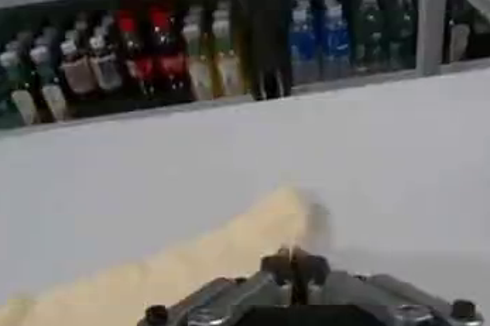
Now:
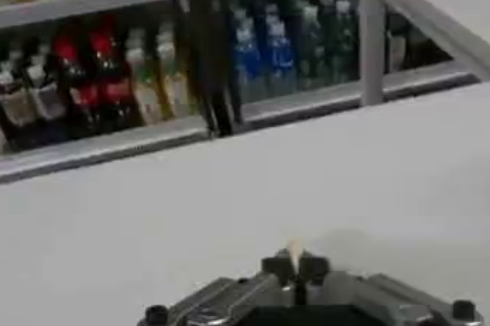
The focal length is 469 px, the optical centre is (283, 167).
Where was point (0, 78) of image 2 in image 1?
[65, 46]
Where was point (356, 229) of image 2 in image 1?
[371, 202]
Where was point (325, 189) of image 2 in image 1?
[345, 160]
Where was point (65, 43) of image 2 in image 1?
[126, 15]
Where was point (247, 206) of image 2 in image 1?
[263, 171]
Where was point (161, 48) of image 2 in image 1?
[217, 25]
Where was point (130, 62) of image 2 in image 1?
[186, 38]
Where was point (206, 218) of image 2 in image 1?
[221, 179]
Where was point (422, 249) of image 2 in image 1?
[439, 228]
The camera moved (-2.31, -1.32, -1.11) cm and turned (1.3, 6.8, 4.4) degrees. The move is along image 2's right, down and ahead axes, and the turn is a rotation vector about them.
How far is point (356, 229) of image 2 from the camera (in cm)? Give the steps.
Match in image 1: (371, 202)
Lens distortion: small
With the camera's turn undone = (371, 202) rotated by (-1.3, -6.8, -4.4) degrees = (317, 207)
Disparity in x = 317 - 356 = -39 px
Pixels from centre = 317 - 283 = 34 px
Depth = (focal length · move right - pixels from centre · move ahead) / disparity = (469 · (-2.31) - 34 · (-1.11)) / (-39) = (-1083.39 - (-37.74)) / (-39) = -1045.65 / (-39) = 26.8 cm
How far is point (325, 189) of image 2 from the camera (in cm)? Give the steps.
Match in image 1: (345, 160)
Lens distortion: small
With the camera's turn undone = (345, 160) rotated by (-1.3, -6.8, -4.4) degrees = (289, 168)
Disparity in x = 289 - 325 = -36 px
Pixels from centre = 289 - 283 = 6 px
Depth = (focal length · move right - pixels from centre · move ahead) / disparity = (469 · (-2.31) - 6 · (-1.11)) / (-36) = (-1083.39 - (-6.66)) / (-36) = -1076.73 / (-36) = 29.9 cm
